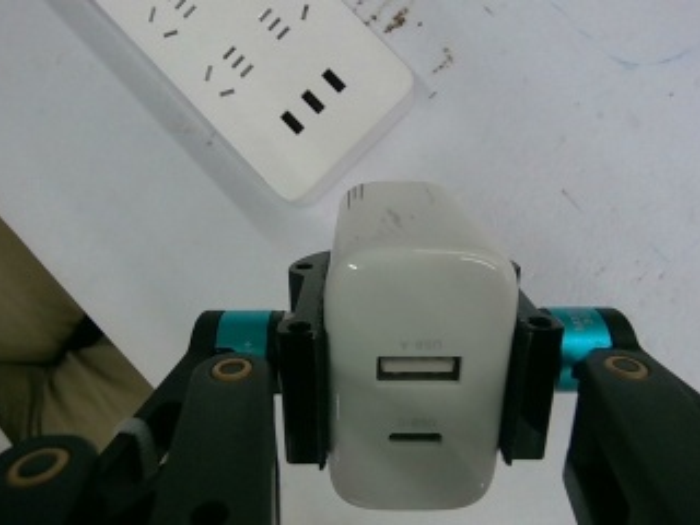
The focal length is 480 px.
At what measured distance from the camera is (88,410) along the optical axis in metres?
0.412

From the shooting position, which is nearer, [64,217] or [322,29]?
[322,29]

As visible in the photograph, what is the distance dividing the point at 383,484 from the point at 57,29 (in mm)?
306

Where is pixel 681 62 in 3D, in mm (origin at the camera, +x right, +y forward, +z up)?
(167, 238, 101)

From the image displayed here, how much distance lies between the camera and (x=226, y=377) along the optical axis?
2.69 inches

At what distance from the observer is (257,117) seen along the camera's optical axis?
23.1cm

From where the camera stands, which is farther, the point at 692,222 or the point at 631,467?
the point at 692,222

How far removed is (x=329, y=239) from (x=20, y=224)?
0.601 ft

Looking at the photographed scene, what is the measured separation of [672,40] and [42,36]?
342 millimetres

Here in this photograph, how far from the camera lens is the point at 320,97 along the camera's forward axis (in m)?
0.227

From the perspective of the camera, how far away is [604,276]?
0.246m

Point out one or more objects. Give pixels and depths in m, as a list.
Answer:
- power strip (259, 75): 0.230 m
- white charger (421, 383): 0.080 m

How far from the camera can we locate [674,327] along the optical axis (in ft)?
0.799

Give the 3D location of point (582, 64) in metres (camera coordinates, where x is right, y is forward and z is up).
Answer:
(0.120, 0.243, 0.102)

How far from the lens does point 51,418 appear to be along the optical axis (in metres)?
0.413

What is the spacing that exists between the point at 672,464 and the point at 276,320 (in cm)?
6.0

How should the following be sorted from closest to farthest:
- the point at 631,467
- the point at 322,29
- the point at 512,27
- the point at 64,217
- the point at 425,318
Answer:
the point at 631,467 < the point at 425,318 < the point at 322,29 < the point at 512,27 < the point at 64,217

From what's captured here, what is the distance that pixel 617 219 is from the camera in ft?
0.802
